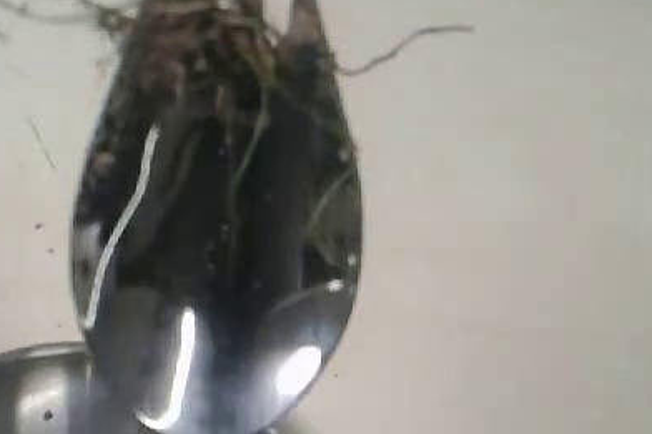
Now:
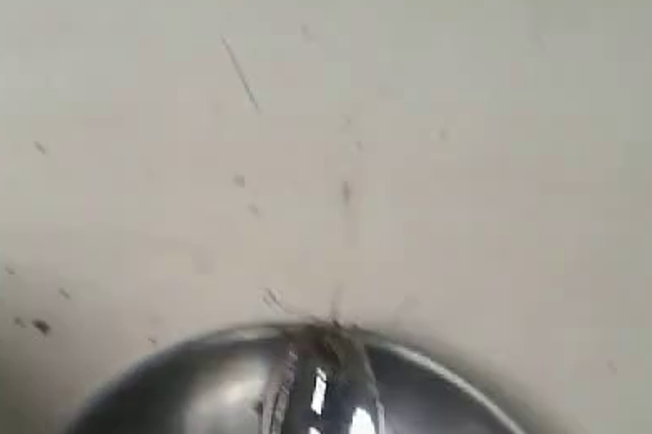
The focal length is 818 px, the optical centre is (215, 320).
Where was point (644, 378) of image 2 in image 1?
[363, 393]
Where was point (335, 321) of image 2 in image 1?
hidden
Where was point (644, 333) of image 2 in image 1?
[363, 357]
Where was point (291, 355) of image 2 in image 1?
[82, 371]
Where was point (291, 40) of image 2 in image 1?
[84, 107]
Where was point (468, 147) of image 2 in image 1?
hidden
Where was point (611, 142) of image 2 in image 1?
hidden
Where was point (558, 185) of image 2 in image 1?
hidden
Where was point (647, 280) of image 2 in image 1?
[365, 316]
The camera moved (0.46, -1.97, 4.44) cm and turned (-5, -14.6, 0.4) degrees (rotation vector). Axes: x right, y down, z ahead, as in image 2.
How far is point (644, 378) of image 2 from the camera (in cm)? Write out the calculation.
In image 1: (363, 393)
Lens distortion: small
Corrected for the turn = (363, 393) rotated by (5, 14.6, -0.4) degrees = (593, 322)
Shift in y = 322 - 378 = -56 px
Pixels from centre = 322 - 320 = 2 px
Depth = (focal length * move down - pixels from centre * move ahead) / shift = (818 * (-1.97) - 2 * 4.44) / (-56) = (-1611.46 - 8.88) / (-56) = -1620.34 / (-56) = 28.9 cm
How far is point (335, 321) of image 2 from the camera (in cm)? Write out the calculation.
In image 1: hidden, so can't triangulate
Depth by eye ~ 29.3 cm
